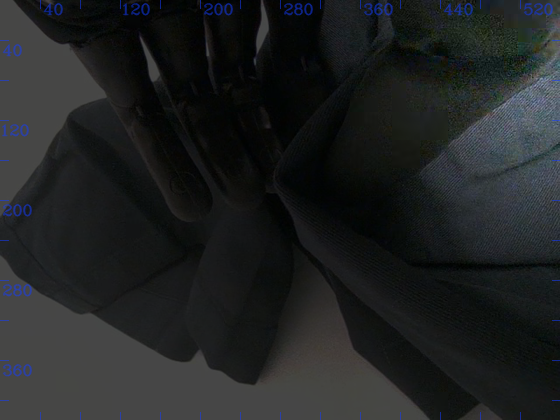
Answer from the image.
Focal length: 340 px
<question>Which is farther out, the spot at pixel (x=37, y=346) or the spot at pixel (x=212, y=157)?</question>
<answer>The spot at pixel (x=37, y=346)</answer>
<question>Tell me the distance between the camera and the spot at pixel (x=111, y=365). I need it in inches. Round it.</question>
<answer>8 in</answer>
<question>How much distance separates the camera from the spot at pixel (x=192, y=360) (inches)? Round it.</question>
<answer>8 in</answer>
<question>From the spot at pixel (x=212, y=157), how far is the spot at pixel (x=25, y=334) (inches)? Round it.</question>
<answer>9 in</answer>
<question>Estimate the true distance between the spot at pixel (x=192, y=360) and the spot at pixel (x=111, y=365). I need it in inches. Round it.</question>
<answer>2 in</answer>
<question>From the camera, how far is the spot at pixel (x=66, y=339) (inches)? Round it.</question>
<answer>9 in</answer>
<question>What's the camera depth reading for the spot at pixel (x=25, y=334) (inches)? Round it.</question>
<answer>10 in</answer>
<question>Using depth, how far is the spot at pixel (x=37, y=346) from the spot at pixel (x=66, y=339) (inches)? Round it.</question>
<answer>1 in</answer>
